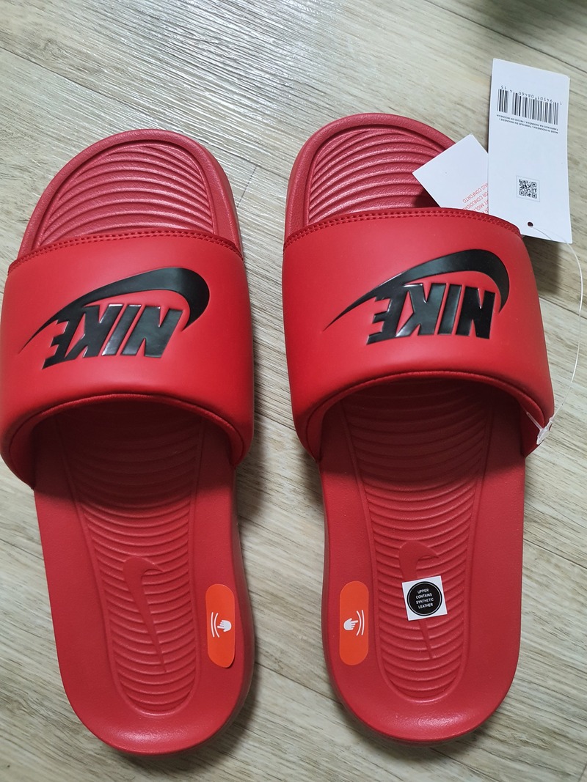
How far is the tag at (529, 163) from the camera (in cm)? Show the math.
Edge pixels: (527, 66), (530, 236)
Real size ~ 8.6 cm
Size in the image = sqrt((530 - 527)**2 + (236 - 66)**2) = 170 px
Focal length ~ 590 px
Distance = focal length * real size / size in the image = 590 * 8.6 / 170 = 29.8 cm
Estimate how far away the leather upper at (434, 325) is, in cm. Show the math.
Edge pixels: (285, 336), (544, 336)
Real size ~ 11.6 cm
Size in the image = 544 - 285 = 259 px
Distance = focal length * real size / size in the image = 590 * 11.6 / 259 = 26.4 cm
